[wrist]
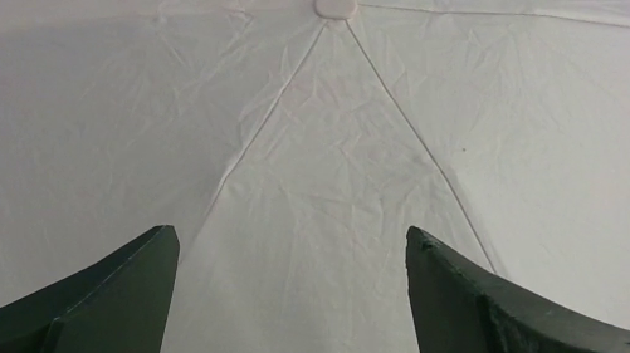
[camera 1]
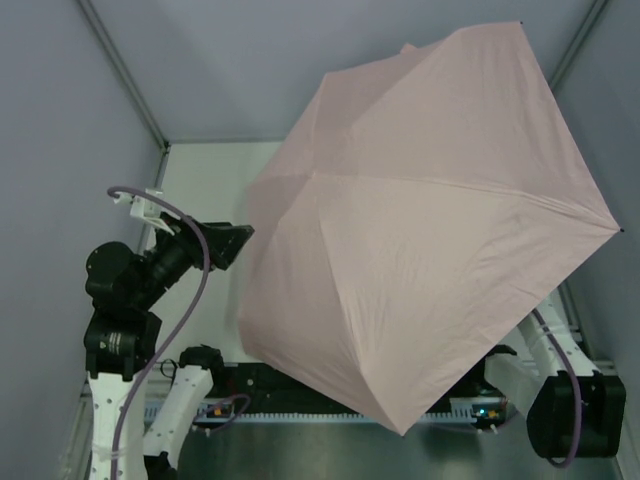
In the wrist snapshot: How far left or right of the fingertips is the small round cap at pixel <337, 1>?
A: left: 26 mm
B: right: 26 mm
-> B
